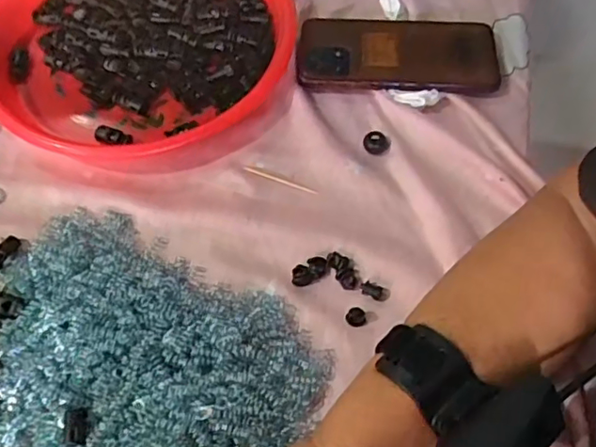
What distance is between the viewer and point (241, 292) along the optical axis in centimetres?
39.2

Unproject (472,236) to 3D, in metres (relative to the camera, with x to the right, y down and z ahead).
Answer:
(0.123, 0.009, 0.405)

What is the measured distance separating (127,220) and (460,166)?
0.25m

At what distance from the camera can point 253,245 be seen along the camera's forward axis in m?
0.41

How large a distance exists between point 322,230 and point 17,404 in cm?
21.7

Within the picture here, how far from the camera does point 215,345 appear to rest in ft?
1.18

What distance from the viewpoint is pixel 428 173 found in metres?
0.43

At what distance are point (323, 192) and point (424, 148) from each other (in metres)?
0.09

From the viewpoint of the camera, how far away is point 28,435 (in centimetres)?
33.9

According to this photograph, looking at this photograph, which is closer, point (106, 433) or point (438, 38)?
point (106, 433)

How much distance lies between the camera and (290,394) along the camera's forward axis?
35.2 cm

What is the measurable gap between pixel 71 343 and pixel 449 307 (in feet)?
0.73

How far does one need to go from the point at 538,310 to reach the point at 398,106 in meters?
0.21

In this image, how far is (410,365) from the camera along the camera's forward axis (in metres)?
0.30

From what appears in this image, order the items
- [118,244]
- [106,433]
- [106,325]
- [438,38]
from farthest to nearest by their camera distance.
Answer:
[438,38]
[118,244]
[106,325]
[106,433]

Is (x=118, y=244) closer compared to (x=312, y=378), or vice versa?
(x=312, y=378)

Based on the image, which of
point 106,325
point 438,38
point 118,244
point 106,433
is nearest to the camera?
point 106,433

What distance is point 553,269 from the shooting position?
32.0cm

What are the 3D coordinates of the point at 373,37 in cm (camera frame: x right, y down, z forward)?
(6.4, -15.8, 48.7)

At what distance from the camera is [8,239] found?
0.41m

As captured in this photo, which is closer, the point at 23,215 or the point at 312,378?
the point at 312,378

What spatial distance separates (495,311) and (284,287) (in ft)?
0.47

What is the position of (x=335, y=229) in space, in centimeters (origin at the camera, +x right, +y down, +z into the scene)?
(2.7, 0.4, 41.0)
